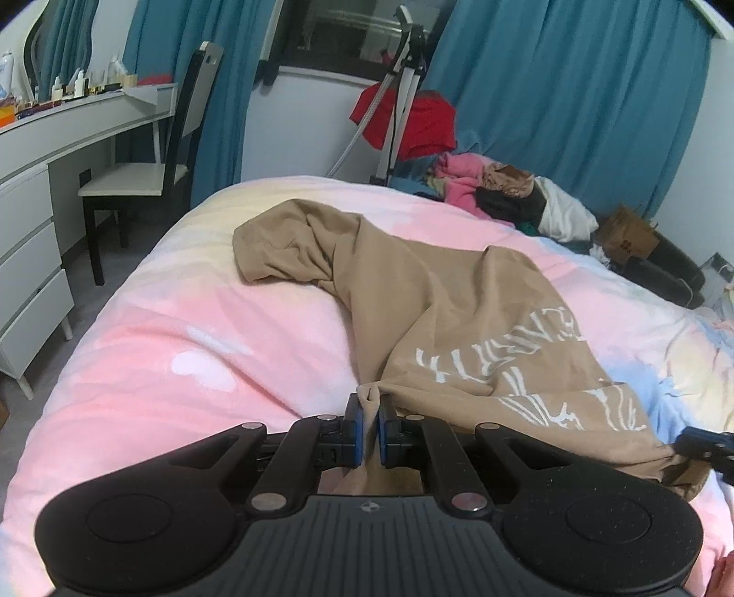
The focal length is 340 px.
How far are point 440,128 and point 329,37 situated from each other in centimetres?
83.5

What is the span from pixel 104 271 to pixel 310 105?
3.956ft

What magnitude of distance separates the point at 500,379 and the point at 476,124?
4.960 feet

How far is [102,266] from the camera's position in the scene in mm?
1183

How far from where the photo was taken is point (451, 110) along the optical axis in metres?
1.05

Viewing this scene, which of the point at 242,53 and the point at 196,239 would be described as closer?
the point at 196,239

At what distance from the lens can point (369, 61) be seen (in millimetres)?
1299

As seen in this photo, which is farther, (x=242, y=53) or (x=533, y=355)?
(x=242, y=53)

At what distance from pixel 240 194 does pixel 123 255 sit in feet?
4.25

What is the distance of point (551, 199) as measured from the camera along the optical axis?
3.730 feet

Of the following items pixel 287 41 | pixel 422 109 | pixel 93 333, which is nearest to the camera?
pixel 93 333

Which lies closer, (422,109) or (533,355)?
(533,355)

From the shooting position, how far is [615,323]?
43.5 cm

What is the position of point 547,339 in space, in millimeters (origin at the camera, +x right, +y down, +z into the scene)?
(162, 20, 281)

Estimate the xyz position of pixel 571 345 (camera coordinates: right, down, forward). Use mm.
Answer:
(186, 26, 275)

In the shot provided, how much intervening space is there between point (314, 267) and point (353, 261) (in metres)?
0.04

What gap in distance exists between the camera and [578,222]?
42.76 inches

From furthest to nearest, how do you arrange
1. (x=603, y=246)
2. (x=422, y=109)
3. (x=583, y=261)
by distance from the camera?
(x=603, y=246) > (x=422, y=109) > (x=583, y=261)

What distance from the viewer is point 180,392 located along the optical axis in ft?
0.68

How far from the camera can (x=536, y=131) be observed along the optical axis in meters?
1.36

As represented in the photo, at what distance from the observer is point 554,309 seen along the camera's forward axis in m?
0.32

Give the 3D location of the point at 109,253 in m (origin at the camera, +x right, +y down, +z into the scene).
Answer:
(-1.229, -0.304, 1.261)

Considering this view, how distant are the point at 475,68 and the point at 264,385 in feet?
5.11
